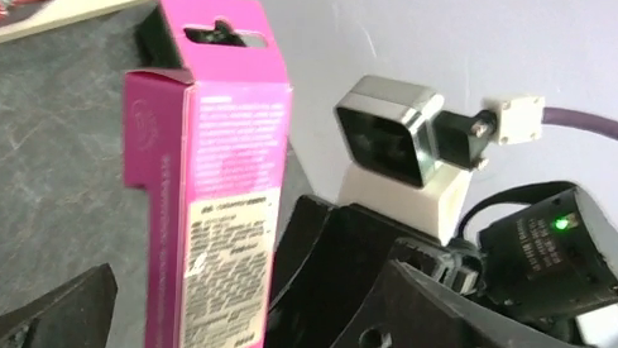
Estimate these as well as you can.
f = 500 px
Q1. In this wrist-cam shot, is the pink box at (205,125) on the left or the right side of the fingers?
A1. left

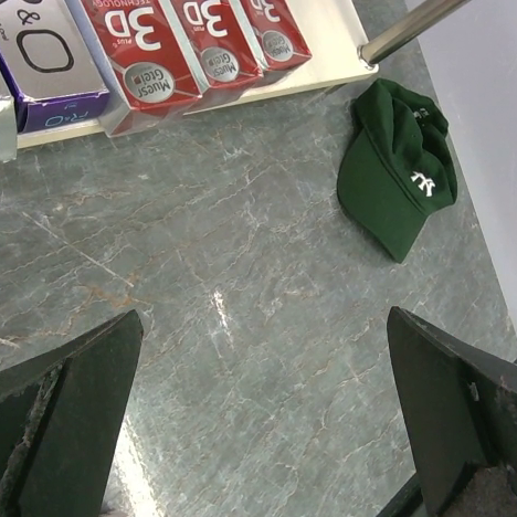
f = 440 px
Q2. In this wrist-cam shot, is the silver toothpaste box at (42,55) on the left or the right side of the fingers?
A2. left

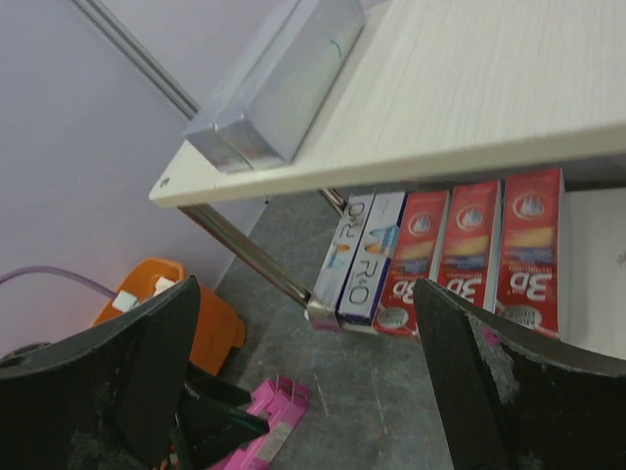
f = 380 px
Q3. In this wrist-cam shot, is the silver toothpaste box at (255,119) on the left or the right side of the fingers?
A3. left

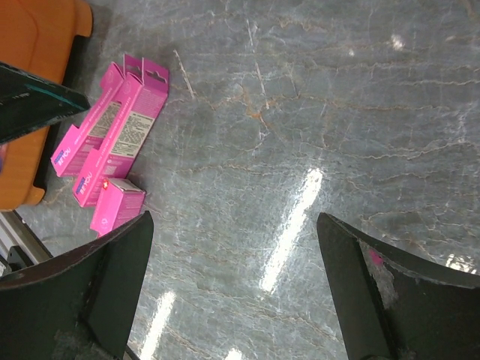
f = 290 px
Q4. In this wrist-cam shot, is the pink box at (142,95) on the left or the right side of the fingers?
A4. left

